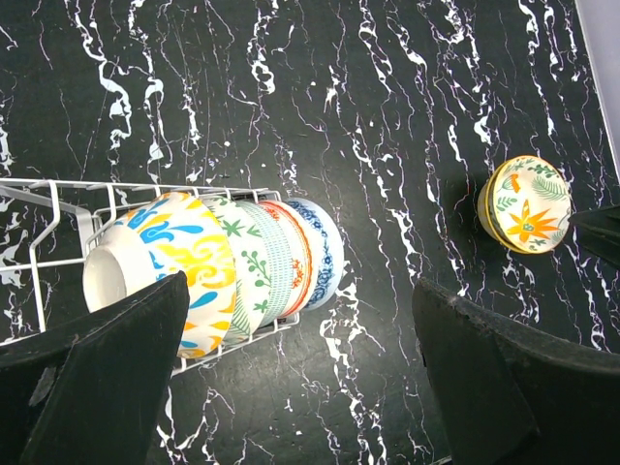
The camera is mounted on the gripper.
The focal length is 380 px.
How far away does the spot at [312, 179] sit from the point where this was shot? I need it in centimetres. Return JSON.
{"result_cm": 46.7}
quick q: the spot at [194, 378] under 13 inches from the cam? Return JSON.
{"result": false}
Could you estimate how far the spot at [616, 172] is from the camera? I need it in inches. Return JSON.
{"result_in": 23.6}
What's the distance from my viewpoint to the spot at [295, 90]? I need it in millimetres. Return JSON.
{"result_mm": 471}
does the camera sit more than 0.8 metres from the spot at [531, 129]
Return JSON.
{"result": false}
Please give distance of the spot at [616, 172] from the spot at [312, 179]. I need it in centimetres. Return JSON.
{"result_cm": 50.9}
